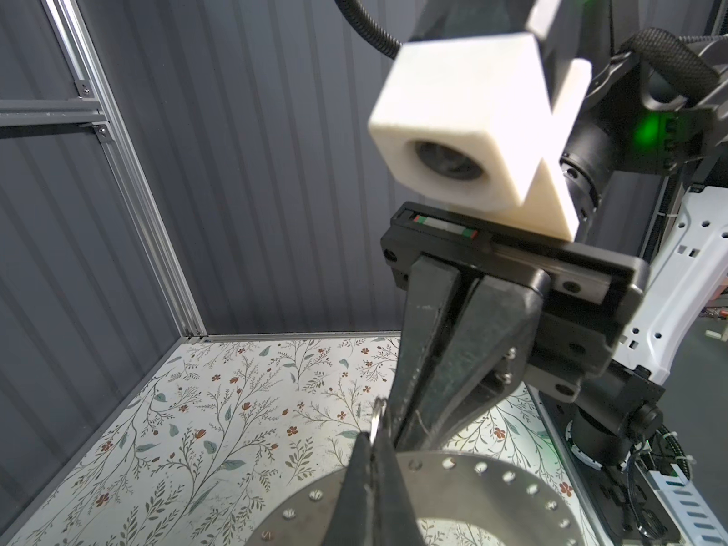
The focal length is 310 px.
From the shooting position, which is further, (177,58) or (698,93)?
(177,58)

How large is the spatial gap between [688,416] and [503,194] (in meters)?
0.606

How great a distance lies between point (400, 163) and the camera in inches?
3.23

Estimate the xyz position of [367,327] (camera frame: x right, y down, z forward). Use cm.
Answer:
(1.0, 12.3, 73.4)

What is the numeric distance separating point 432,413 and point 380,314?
0.608 m

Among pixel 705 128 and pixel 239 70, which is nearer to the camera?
pixel 705 128

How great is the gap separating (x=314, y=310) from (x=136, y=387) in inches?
14.73

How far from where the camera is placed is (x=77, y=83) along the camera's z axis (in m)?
0.523

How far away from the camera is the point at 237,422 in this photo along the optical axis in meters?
0.507

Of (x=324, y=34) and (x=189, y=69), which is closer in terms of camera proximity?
(x=324, y=34)

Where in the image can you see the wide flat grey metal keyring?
[491,492]

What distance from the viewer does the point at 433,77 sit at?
6.3cm

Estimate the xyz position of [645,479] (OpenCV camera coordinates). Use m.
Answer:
(0.347, 0.237, 0.368)

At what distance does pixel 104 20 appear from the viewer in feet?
1.686

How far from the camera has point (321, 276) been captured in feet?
2.248

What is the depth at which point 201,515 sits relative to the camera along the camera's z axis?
15.54 inches

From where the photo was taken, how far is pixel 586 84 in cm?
8.1

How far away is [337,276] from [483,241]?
56.6 centimetres
